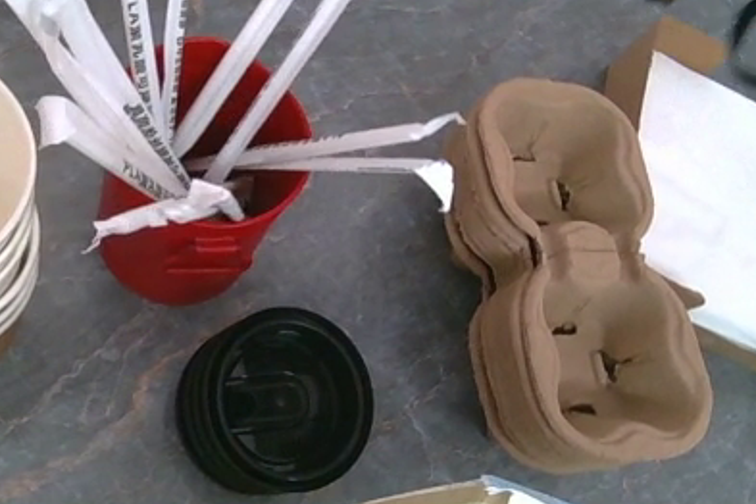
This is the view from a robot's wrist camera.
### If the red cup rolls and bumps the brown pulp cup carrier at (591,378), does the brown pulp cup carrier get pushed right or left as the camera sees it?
Right.

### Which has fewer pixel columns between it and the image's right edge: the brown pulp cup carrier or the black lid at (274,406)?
The brown pulp cup carrier.

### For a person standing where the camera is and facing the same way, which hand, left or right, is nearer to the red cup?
Left.

